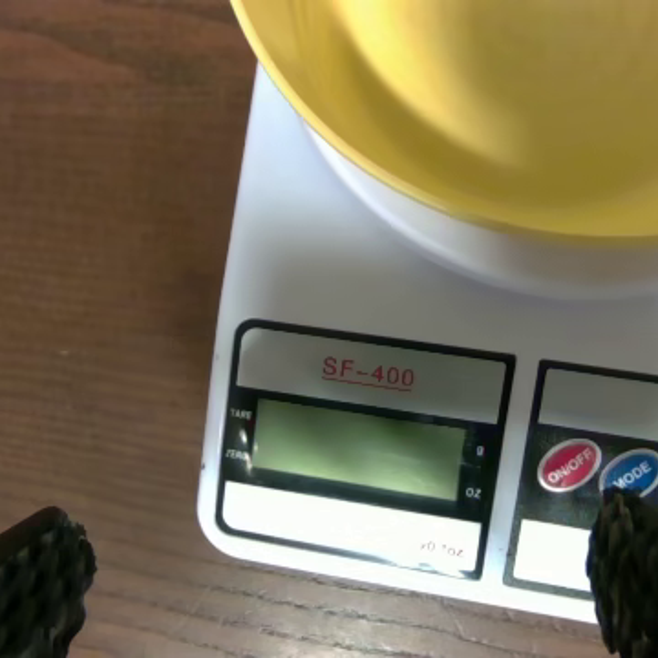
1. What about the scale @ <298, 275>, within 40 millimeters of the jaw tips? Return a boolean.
false
